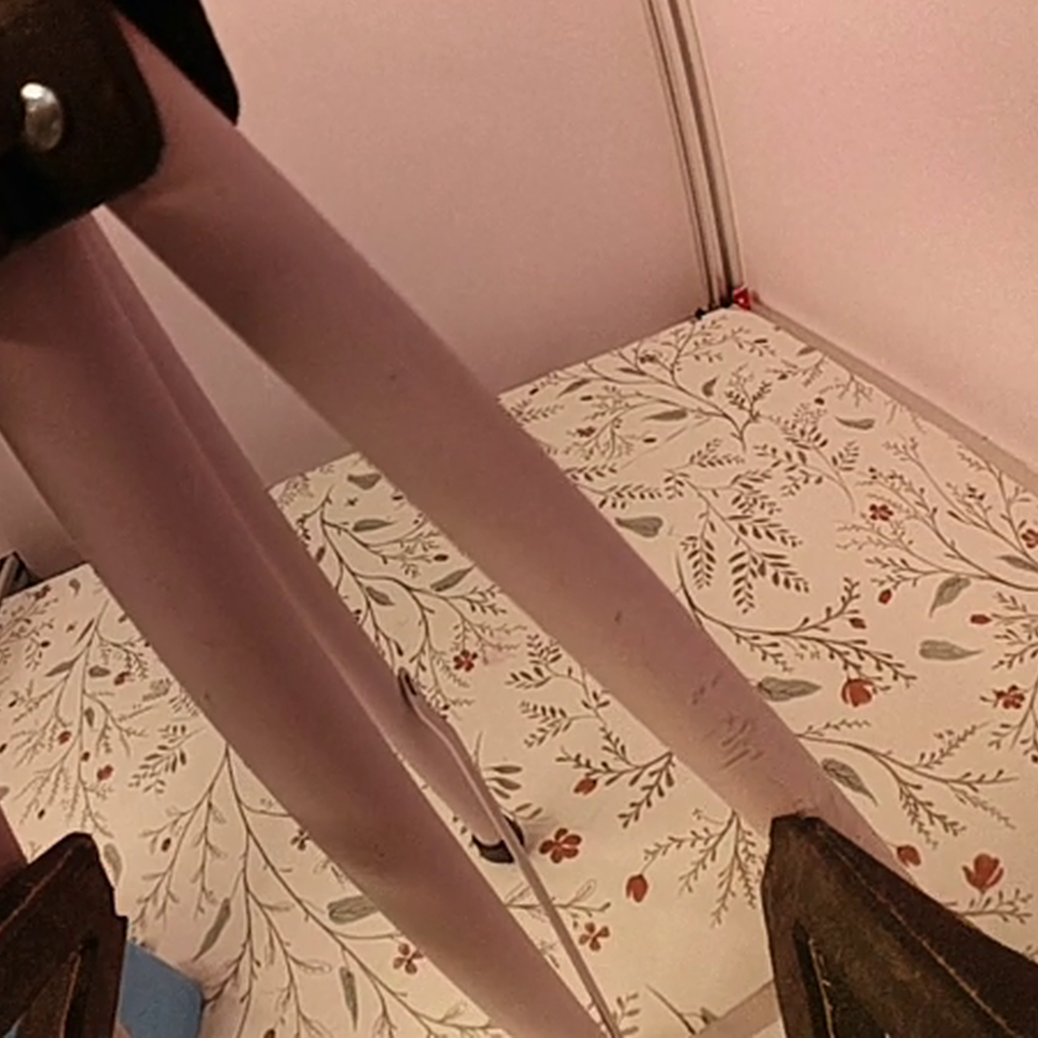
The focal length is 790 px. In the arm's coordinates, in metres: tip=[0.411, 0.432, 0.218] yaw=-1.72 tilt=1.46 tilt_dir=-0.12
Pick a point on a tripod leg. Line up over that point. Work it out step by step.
Tripod leg: at (279, 726)
Spot straight below the gripper: (444, 881)
Offset right in the image ≈ -0.007 m
Offset up in the image ≈ 0.002 m
Image right, in the arm's axes = (cos(yaw), sin(yaw)) = (cos(-1.72), sin(-1.72)) = (-0.149, -0.989)
Image up, in the arm's axes = (-sin(yaw), cos(yaw)) = (0.989, -0.149)
Move = offset right × image right + offset up × image up = -0.007 × (-0.149, -0.989) + 0.002 × (0.989, -0.149) = (0.003, 0.007) m
Goal = tip + move = (0.411, 0.432) + (0.003, 0.007) = (0.414, 0.439) m
Length of the move = √(0.003² + 0.007²) = 0.008 m
Lined up before moving (within 0.02 m)? 0.008 < 0.02, so yes
